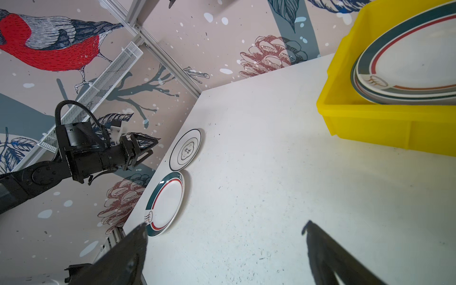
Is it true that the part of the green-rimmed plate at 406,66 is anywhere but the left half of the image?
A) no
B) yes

B

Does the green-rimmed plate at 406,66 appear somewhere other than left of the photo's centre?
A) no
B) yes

B

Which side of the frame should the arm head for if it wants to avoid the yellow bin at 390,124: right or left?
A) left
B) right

A

